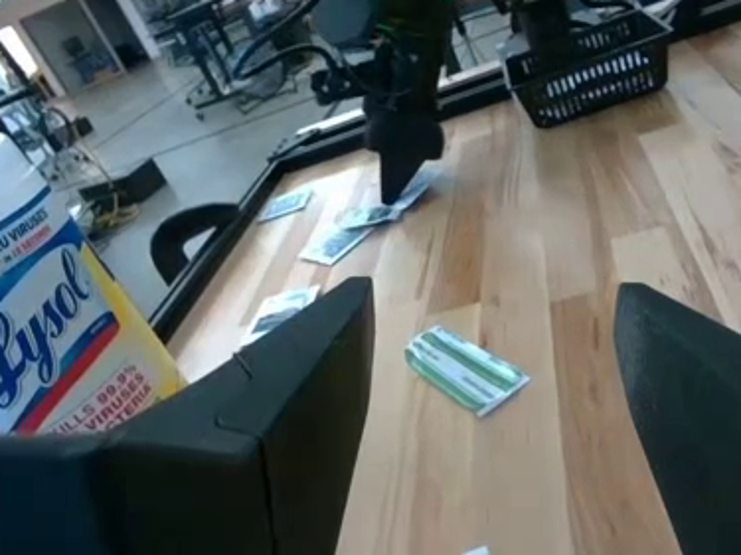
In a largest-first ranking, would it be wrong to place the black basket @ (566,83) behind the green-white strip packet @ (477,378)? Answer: yes
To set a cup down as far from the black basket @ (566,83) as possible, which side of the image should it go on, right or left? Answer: left
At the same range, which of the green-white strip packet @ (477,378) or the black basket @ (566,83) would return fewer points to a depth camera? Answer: the green-white strip packet
